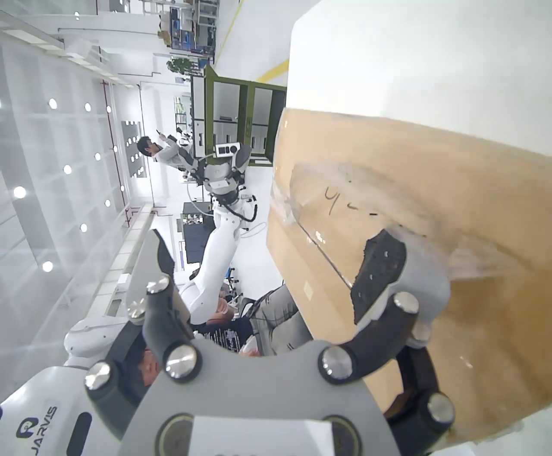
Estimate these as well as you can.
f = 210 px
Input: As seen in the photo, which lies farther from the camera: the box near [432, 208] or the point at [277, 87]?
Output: point at [277, 87]
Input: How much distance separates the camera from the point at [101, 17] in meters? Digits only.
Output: 4.41
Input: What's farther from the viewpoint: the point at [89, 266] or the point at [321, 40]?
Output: point at [89, 266]
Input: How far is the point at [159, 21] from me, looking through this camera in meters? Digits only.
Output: 4.73
